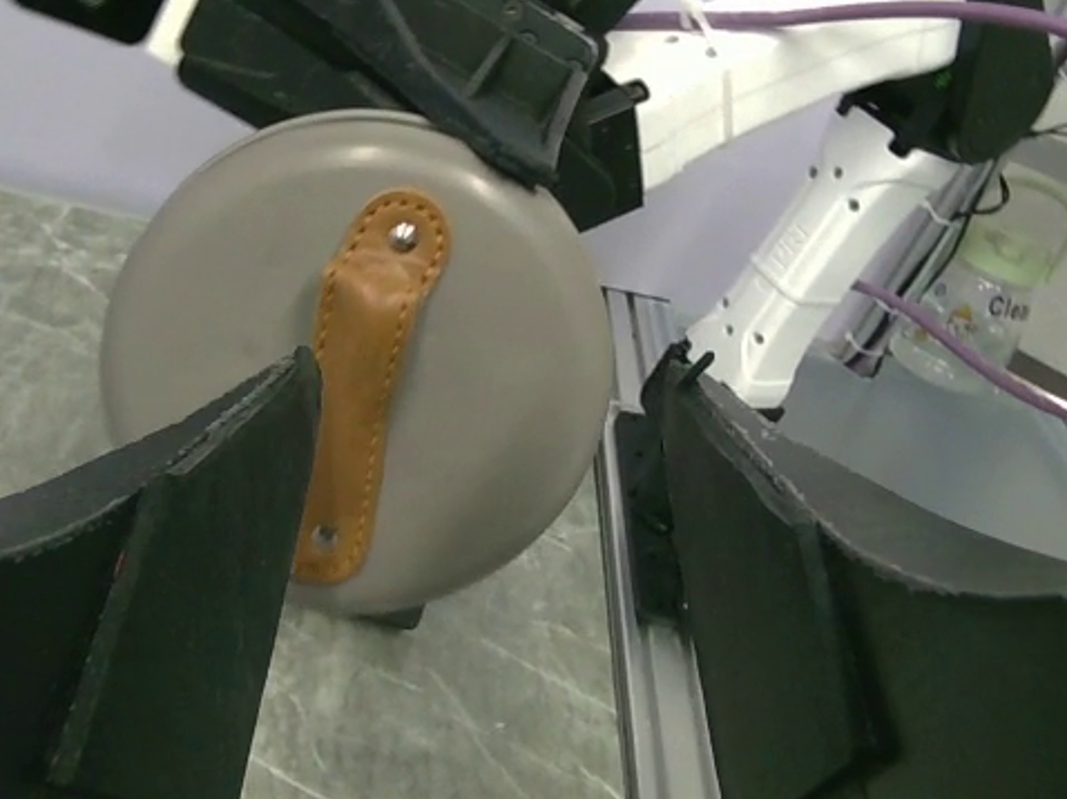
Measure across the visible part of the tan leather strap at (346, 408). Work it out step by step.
True size ≈ 8.1 cm
Edge pixels: (300, 582), (406, 189)
Size in pixels = √((406 - 300)² + (582 - 189)²) = 407 px
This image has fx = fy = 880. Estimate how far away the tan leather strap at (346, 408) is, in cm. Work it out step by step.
Distance from the camera = focal length · true size / size in pixels = 880 · 8.1 / 407 = 17.5 cm
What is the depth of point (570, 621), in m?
0.57
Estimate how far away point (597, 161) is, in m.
0.36
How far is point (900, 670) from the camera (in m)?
0.06
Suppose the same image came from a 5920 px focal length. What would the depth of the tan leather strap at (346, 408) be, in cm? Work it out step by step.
Distance from the camera = focal length · true size / size in pixels = 5920 · 8.1 / 407 = 117.8 cm
